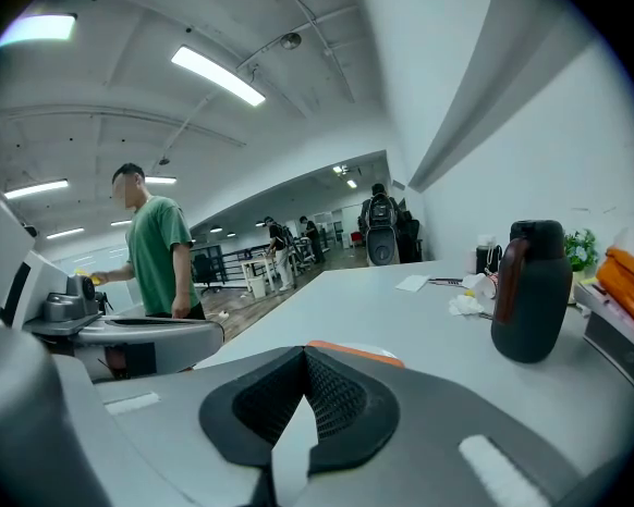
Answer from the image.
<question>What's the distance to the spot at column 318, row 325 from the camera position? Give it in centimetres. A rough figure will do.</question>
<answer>approx. 42 cm</answer>
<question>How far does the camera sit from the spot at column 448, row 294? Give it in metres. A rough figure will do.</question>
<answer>approx. 0.41 m</answer>
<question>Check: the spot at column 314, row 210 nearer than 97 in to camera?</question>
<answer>no</answer>
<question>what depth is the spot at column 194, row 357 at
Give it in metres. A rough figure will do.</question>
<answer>approx. 0.09 m</answer>
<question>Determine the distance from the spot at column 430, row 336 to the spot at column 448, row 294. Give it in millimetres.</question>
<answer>approx. 215 mm</answer>
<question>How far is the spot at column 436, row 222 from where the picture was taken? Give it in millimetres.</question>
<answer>approx. 1570 mm</answer>
